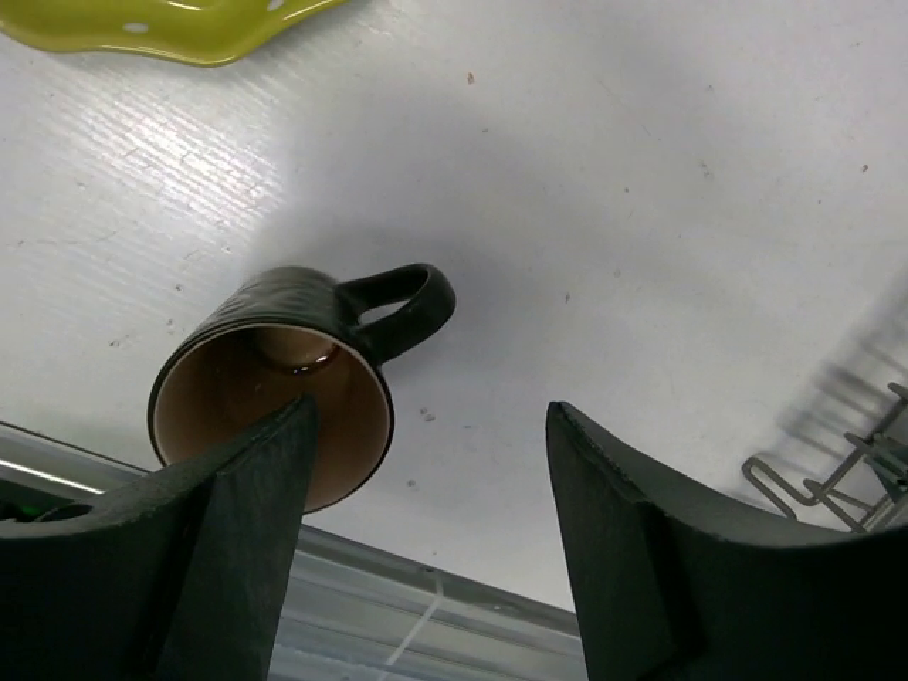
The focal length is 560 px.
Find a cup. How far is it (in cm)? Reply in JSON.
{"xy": [222, 396], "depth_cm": 19.0}
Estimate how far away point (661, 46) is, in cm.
20.6
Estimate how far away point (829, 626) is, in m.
0.043
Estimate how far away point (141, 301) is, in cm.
21.7
